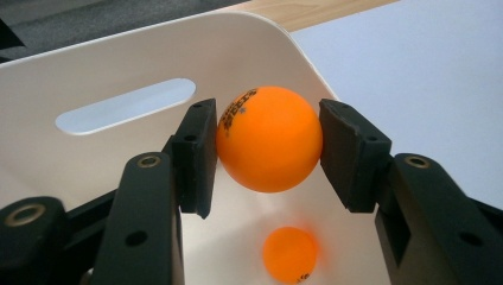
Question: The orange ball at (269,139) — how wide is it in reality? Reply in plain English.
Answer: Probably around 1.7 inches.

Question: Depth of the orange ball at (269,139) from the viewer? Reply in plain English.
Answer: I'd say 3.8 inches.

